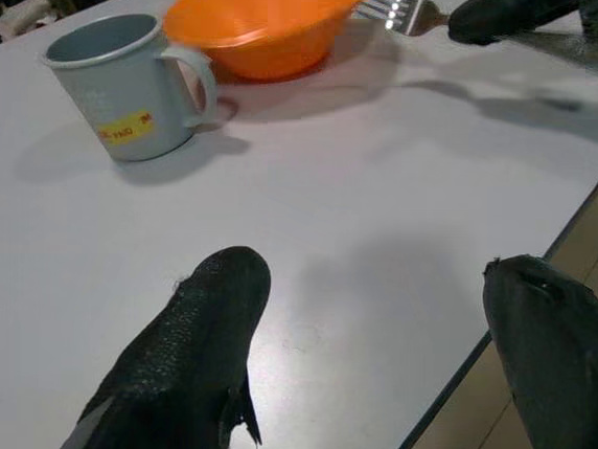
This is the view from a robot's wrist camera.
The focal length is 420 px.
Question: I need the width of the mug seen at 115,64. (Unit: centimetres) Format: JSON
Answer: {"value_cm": 8.0}

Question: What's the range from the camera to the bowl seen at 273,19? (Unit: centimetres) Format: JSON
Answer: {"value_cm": 39.8}

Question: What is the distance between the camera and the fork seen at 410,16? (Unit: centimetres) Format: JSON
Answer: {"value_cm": 29.3}

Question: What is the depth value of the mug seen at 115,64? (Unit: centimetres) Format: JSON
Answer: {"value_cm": 24.9}

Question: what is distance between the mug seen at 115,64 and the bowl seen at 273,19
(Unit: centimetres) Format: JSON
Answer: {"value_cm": 19.5}

